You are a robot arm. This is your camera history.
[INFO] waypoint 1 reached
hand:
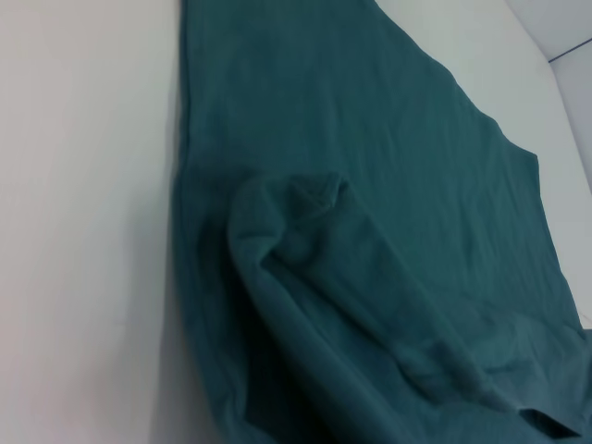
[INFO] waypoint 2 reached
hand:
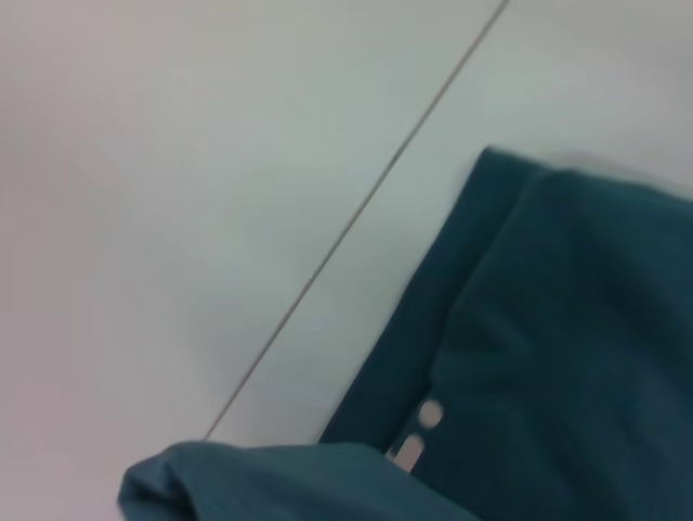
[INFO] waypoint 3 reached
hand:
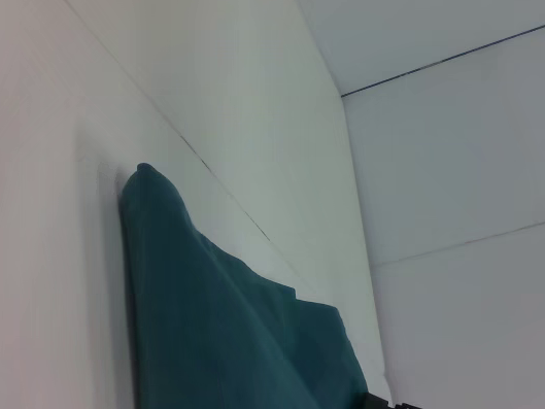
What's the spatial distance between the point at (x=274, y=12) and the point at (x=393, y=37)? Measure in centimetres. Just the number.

33

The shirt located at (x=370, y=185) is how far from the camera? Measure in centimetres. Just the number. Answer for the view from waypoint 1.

38

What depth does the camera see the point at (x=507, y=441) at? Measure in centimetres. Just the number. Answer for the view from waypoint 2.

38

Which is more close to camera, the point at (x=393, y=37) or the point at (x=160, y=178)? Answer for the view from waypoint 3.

point at (x=160, y=178)

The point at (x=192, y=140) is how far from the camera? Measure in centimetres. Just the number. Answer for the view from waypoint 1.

26

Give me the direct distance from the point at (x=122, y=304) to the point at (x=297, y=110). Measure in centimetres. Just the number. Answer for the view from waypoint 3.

57

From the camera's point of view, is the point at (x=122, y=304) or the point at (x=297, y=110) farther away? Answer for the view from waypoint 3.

point at (x=297, y=110)

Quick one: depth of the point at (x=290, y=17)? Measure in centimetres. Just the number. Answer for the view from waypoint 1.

38

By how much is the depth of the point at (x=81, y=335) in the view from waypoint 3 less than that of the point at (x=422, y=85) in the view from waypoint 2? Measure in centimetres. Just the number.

19

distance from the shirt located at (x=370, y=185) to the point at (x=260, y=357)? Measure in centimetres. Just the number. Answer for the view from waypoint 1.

17

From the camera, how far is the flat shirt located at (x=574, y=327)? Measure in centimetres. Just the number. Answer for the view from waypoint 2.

38

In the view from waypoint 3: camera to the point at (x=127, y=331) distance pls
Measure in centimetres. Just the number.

33

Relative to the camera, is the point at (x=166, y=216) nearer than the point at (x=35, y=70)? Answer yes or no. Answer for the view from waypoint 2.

Yes

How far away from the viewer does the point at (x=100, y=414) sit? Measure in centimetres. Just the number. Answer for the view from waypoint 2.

48

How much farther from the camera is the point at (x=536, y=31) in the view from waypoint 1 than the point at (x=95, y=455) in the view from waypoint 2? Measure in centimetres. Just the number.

54

